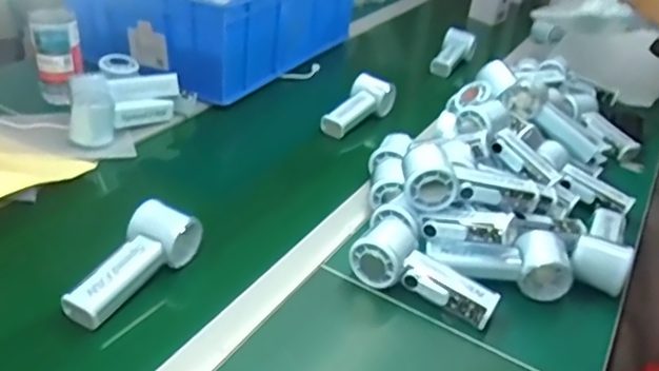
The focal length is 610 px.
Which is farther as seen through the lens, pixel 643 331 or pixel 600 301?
pixel 643 331

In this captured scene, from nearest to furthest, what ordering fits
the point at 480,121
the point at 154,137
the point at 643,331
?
1. the point at 480,121
2. the point at 154,137
3. the point at 643,331

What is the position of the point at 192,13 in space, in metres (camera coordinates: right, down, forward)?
(-0.209, -0.262, 0.931)

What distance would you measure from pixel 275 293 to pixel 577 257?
0.35 m

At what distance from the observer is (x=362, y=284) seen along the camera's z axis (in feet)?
2.15

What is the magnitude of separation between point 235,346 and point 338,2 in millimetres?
891

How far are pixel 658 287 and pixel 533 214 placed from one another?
22.48 inches

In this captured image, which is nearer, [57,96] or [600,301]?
[600,301]

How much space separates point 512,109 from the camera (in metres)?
0.92

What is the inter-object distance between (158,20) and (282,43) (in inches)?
8.57

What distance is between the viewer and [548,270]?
648 mm

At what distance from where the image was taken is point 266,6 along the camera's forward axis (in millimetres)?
1013

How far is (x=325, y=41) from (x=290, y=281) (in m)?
0.70

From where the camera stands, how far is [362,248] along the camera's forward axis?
25.13 inches

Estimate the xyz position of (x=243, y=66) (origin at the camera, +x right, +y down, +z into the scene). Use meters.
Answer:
(-0.141, -0.195, 1.006)

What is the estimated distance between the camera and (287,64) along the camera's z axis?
1.12m

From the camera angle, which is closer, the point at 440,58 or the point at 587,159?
the point at 587,159

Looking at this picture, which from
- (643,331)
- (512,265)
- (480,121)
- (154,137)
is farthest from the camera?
(643,331)

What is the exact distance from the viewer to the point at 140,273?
602 millimetres

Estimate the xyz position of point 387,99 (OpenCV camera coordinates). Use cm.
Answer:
(9.6, -14.1, 100.6)

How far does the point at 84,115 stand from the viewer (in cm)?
82.3

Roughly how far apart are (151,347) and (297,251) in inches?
10.18

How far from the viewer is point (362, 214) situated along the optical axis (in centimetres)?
74.1
